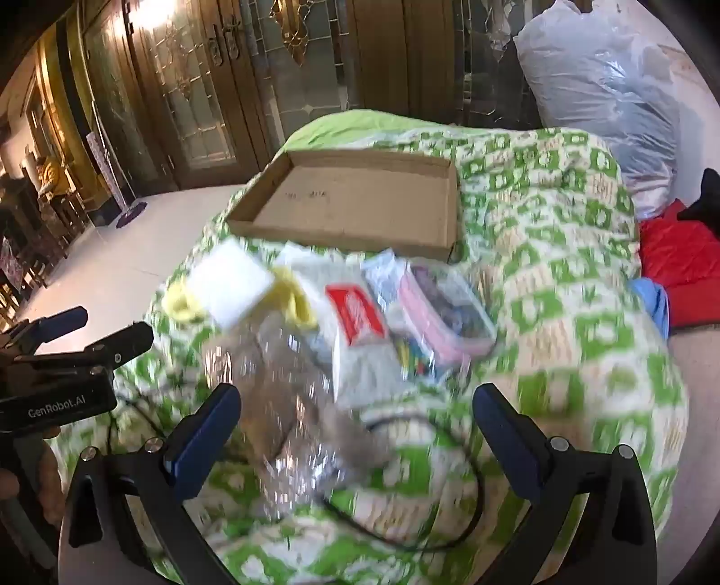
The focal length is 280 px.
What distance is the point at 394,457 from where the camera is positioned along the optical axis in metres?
0.161

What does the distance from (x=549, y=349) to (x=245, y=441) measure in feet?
0.726

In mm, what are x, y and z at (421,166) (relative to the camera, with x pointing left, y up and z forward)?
(-103, 220, 401)

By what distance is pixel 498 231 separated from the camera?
0.282 metres

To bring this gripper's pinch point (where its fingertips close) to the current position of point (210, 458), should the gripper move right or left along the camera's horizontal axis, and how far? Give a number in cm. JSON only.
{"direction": "left", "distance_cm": 4.9}

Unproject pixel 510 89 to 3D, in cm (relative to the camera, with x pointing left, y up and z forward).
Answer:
(-59.4, 83.4, 72.0)

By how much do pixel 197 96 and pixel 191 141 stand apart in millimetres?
311

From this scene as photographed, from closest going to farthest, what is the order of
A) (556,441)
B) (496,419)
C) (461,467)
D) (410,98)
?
(556,441), (496,419), (461,467), (410,98)

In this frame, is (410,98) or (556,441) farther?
(410,98)

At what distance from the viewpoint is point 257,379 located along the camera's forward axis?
7.64 inches

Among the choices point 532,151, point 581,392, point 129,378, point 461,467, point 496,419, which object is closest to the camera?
point 496,419

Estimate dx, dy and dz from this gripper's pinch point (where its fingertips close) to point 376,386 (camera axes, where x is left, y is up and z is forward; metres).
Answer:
(-0.013, -0.026, 0.075)

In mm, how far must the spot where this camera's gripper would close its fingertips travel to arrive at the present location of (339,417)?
67

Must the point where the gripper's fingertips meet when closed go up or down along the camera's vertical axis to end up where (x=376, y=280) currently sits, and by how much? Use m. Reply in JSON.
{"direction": "up", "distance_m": 0.060}

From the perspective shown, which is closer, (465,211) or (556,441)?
(556,441)

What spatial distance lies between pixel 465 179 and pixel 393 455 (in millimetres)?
406

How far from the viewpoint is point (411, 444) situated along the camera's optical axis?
0.544 feet

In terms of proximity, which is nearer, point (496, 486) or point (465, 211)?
point (496, 486)

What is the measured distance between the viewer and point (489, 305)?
239 millimetres

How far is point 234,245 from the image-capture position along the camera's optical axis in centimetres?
24.1

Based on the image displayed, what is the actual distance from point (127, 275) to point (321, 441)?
4.884 ft

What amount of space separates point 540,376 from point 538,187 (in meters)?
0.272

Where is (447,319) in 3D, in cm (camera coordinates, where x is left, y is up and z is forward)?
(-6.7, -1.2, 20.2)

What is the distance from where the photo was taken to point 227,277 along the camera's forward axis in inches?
9.19

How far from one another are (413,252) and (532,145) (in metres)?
0.270

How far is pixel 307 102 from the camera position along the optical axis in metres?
1.025

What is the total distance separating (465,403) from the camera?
0.195 meters
